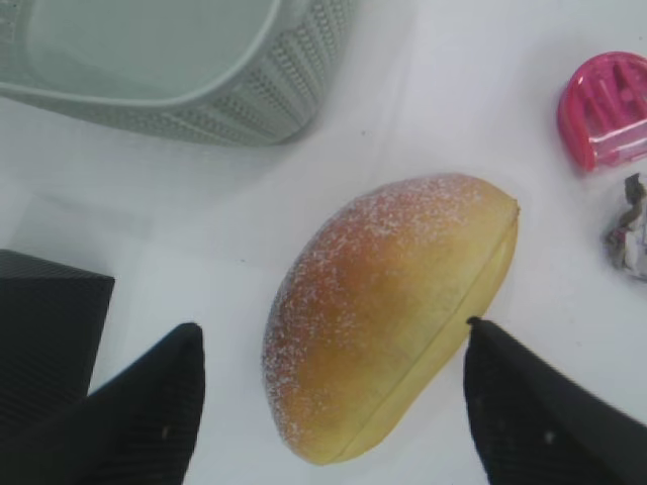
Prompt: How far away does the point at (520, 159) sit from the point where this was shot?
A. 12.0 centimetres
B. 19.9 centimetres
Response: B

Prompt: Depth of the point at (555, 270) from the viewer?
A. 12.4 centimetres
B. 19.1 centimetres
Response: B

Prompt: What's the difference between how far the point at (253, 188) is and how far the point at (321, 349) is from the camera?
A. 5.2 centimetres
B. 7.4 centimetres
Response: B

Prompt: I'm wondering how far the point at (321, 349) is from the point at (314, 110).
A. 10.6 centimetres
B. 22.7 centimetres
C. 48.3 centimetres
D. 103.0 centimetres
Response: A

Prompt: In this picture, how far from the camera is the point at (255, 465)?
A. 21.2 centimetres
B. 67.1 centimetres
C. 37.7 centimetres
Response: A

